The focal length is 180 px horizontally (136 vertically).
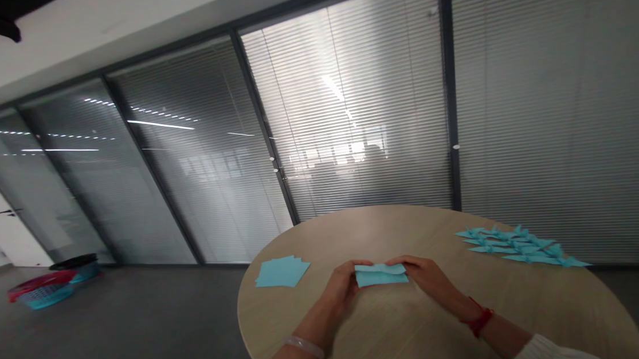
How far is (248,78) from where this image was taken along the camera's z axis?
1182 millimetres

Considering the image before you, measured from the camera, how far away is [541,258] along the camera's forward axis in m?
0.39

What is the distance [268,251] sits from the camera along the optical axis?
661 mm

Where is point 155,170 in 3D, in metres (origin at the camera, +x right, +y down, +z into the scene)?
(-1.429, -0.097, 1.708)

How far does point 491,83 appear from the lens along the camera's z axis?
0.88 metres

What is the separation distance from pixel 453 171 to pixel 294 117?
1071mm

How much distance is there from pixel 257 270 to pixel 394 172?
100.2cm

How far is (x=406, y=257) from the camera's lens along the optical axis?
363mm

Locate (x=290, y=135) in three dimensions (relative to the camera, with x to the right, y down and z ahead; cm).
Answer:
(-18.9, -39.0, 124.6)

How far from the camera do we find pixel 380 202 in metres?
1.22

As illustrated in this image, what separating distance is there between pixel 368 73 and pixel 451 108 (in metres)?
0.52

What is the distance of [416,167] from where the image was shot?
3.541 ft

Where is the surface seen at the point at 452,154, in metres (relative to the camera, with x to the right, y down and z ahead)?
(0.766, -0.192, 1.009)

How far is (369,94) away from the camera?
1.04 m

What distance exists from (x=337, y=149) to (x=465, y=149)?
28.40 inches

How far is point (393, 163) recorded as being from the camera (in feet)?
3.71
